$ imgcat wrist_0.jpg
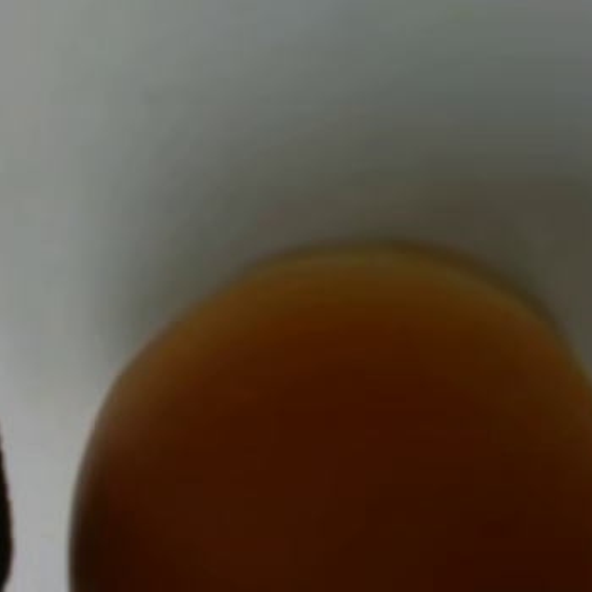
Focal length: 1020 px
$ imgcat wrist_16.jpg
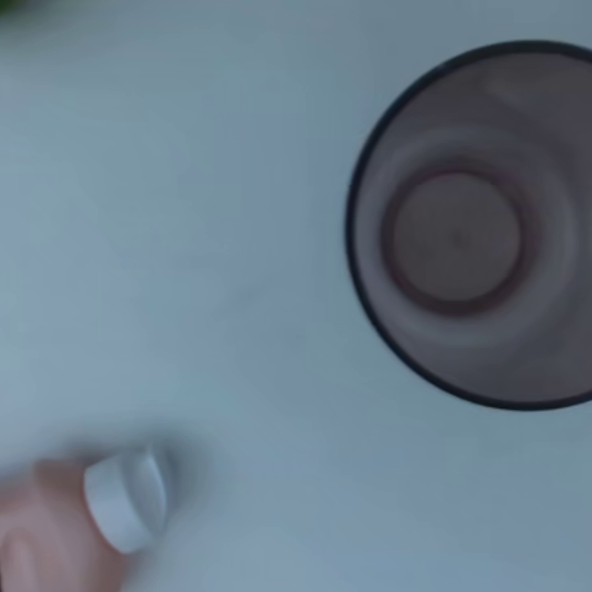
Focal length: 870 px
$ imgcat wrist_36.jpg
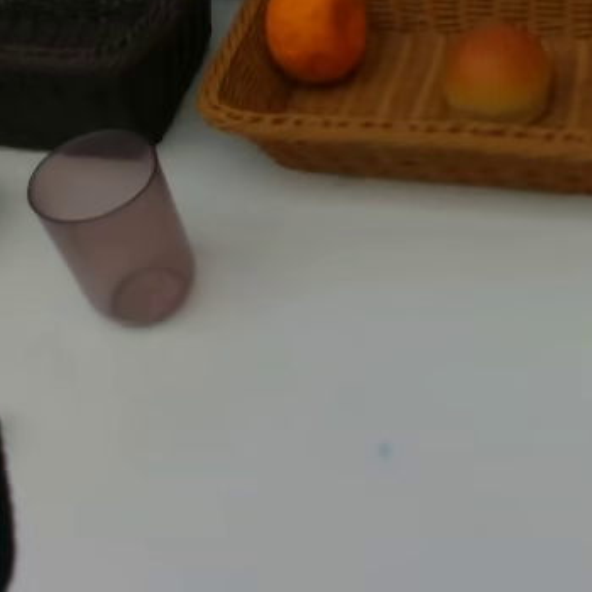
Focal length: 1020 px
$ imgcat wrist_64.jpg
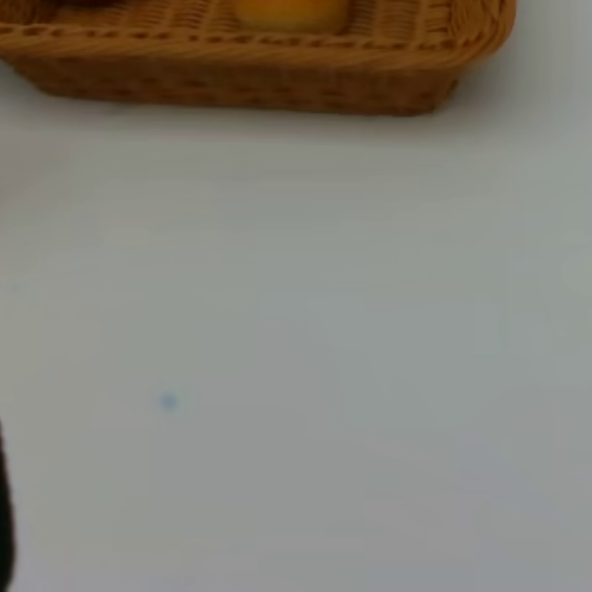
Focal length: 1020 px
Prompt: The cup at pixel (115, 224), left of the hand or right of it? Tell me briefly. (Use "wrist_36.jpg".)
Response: Pretty sure it's left.

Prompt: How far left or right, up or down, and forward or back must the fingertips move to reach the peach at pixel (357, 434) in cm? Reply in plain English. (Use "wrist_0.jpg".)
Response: 0.5 cm to the left, 0.8 cm up and 0.7 cm back in the hand's frame.

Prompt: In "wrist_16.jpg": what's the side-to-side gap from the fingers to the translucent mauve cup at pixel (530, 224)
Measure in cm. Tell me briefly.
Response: Probably 6.4 cm to the right.

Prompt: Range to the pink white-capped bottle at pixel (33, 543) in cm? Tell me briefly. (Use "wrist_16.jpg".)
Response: 24.5 cm.

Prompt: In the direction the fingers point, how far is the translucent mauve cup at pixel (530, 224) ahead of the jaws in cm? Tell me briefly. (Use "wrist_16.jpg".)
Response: 15.9 cm ahead.

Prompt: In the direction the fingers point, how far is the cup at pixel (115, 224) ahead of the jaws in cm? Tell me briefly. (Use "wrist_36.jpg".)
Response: Estimated 37.3 cm.

